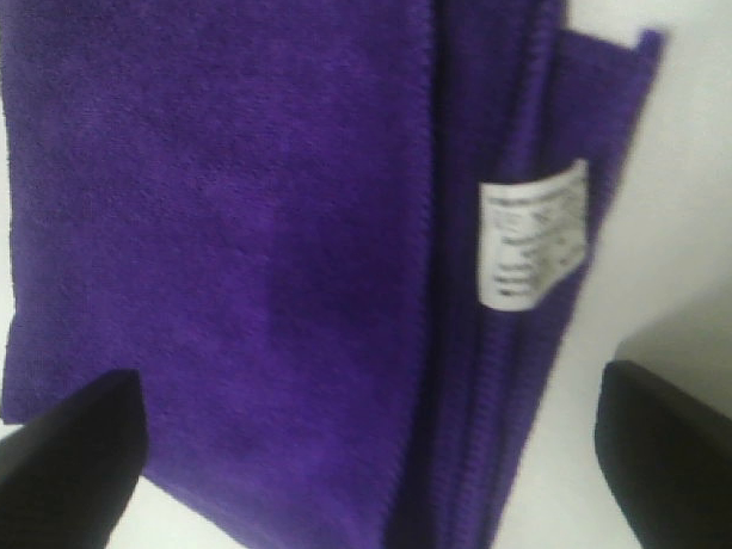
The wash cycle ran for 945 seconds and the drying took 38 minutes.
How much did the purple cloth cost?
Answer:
Can't tell from the photo
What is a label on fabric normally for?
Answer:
Giving care or material information
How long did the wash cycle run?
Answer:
945 seconds
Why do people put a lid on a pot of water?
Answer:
A lid traps heat so the water boils faster.
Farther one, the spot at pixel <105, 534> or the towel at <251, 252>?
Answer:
the towel at <251, 252>
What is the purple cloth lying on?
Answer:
The purple cloth is lying on a pale, whitish surface.
